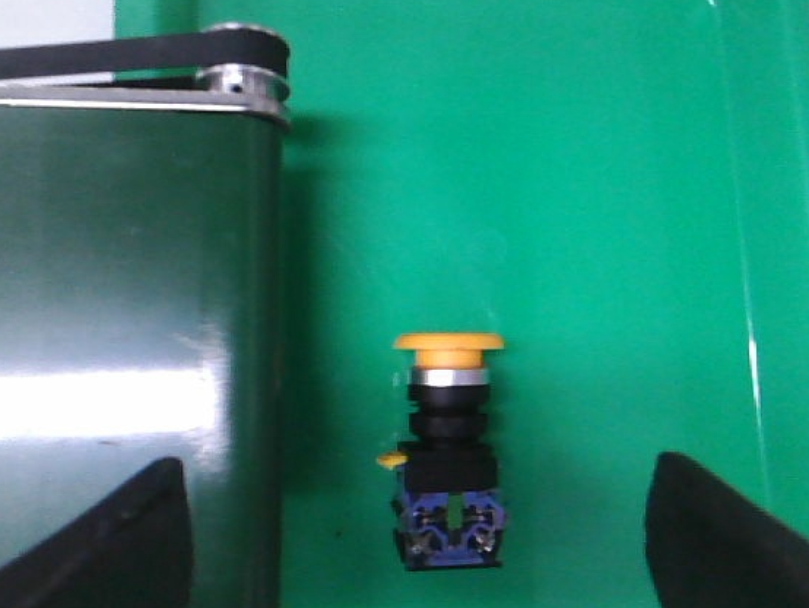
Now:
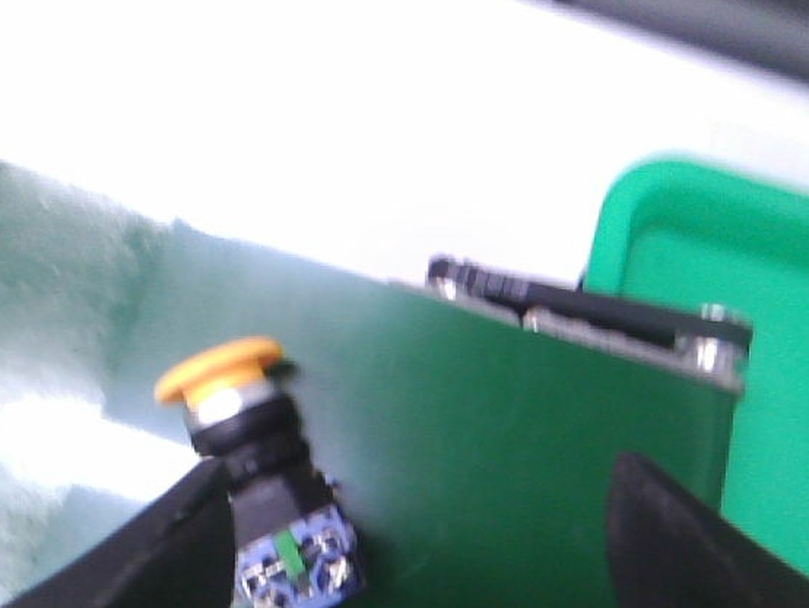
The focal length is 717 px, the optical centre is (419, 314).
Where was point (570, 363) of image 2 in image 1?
[42, 135]
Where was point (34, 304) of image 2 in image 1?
out of view
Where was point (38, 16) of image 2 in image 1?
out of view
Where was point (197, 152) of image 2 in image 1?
out of view
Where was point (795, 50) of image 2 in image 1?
out of view
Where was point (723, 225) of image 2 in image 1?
out of view
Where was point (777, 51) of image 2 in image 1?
out of view
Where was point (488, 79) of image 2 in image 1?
out of view
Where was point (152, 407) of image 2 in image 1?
out of view
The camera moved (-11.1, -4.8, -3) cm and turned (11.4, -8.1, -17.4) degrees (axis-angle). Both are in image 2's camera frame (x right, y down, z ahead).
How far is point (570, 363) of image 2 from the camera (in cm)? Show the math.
Same point in image 1: (42, 135)
Lens distortion: small
Corrected for the turn = (42, 135) rotated by (-11.4, 8.1, 17.4) degrees = (216, 206)
Disparity in x = 216 − 570 = -354 px
Pixels from centre = 216 − 419 = -203 px
Depth = (focal length × move right − pixels from centre × move ahead) / disparity = (717 × (-11.1) − (-203) × (-3)) / (-354) = (-7958.7 − 609) / (-354) = -8567.7 / (-354) = 24.2 cm
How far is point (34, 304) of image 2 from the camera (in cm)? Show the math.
Same point in image 1: out of view, so can't triangulate
Estimated depth ≈ 25.8 cm
